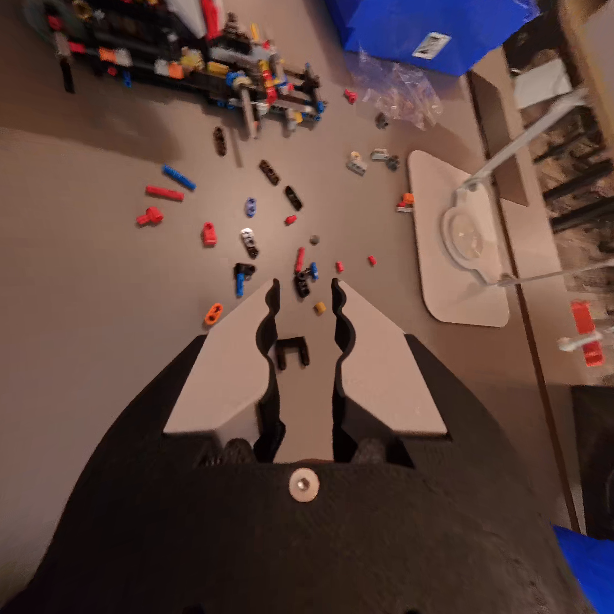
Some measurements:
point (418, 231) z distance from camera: 30.4 cm
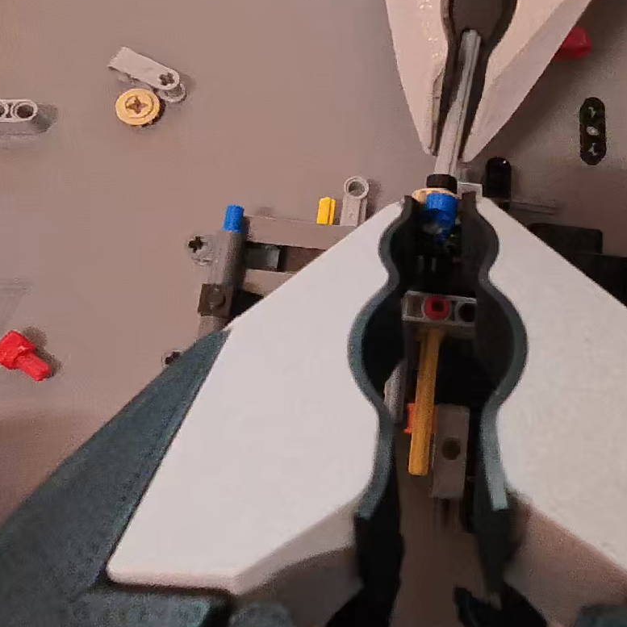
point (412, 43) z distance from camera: 14.8 cm
